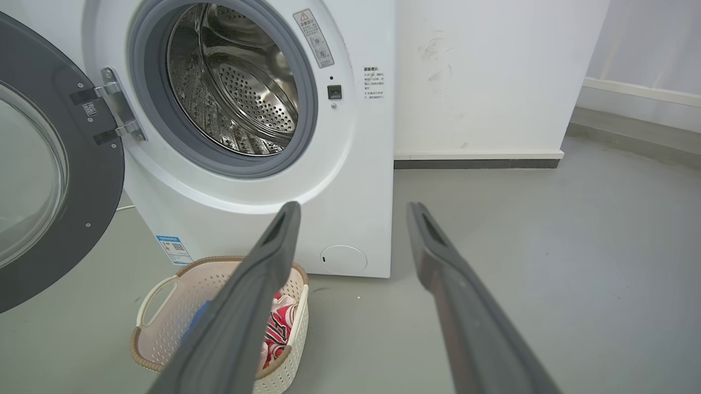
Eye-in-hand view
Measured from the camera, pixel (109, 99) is 49.0cm away.
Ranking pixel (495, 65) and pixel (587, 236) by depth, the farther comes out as pixel (495, 65).
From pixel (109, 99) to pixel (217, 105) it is 37.9cm.
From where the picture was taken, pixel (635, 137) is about 114.8cm away.
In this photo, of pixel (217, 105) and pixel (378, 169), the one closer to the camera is pixel (378, 169).
